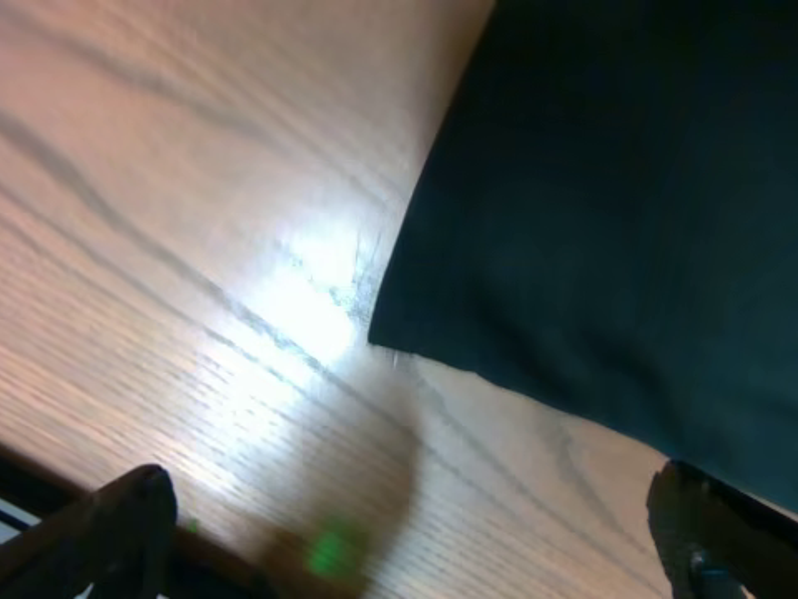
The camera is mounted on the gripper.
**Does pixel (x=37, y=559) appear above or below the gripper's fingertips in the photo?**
In the photo, pixel (x=37, y=559) is below the gripper's fingertips.

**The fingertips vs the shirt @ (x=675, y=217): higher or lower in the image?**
The fingertips are lower in the image.

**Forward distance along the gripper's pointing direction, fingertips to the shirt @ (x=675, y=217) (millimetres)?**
125 mm along the approach axis.

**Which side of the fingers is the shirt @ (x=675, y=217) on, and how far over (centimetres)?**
Best guess: 9.9 cm to the right.

